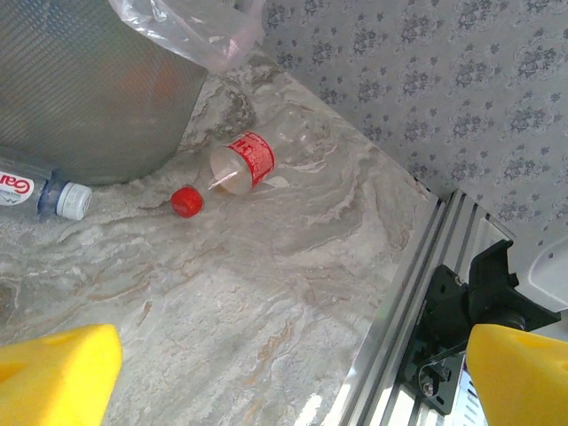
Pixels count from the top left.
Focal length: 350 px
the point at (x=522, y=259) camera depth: 32.7 cm
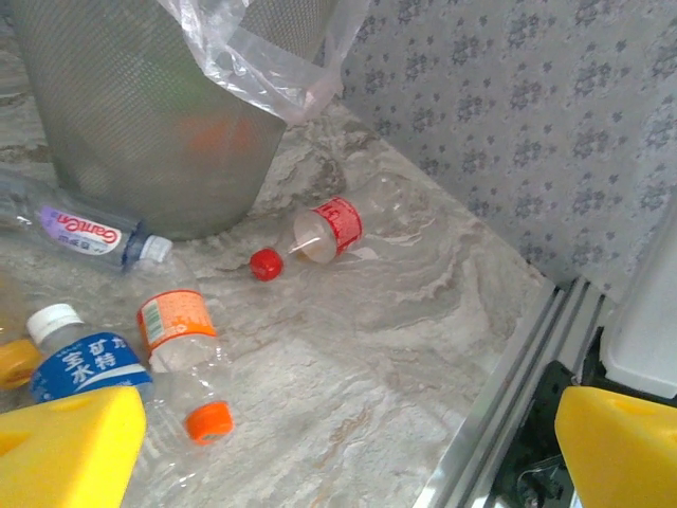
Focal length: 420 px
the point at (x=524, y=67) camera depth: 59.4 cm
